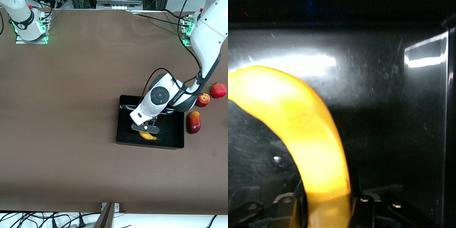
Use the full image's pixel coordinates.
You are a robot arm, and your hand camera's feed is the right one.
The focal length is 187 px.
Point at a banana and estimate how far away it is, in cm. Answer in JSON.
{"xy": [307, 142], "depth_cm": 11.7}
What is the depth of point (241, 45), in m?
0.142
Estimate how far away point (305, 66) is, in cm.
14.8
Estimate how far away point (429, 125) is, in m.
0.166
